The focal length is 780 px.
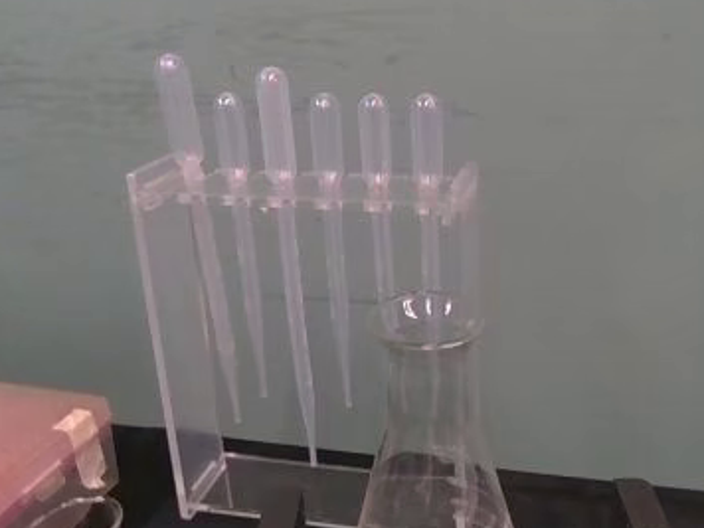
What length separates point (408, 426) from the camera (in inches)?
11.64

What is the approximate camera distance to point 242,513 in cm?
42.9

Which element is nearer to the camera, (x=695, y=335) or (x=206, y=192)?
(x=206, y=192)

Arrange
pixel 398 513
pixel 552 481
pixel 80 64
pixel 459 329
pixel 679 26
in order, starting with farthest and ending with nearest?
1. pixel 80 64
2. pixel 679 26
3. pixel 552 481
4. pixel 398 513
5. pixel 459 329

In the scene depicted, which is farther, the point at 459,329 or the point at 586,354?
the point at 586,354

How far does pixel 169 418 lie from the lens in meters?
0.416

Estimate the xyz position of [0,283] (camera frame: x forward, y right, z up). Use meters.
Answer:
(0.871, -0.377, -0.021)

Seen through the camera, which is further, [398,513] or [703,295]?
[703,295]

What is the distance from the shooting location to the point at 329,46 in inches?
25.85

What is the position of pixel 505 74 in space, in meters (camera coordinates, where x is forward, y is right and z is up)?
(0.618, 0.124, 0.154)

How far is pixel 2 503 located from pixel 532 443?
493 mm

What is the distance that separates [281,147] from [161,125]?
40.4 cm

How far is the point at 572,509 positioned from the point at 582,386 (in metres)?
0.301

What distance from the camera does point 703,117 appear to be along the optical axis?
22.87 inches

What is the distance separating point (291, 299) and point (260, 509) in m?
0.121

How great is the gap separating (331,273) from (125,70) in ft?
1.442

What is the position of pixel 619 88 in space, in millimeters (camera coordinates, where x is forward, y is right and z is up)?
(593, 211, 138)

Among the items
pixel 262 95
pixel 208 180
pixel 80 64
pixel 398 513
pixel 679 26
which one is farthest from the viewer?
pixel 80 64

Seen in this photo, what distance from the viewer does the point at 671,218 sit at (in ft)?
2.026

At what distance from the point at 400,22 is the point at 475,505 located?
0.434 metres

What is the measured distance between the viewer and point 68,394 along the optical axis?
0.453 meters

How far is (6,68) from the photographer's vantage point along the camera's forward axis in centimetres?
76.4

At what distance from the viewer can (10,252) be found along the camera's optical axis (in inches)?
33.49
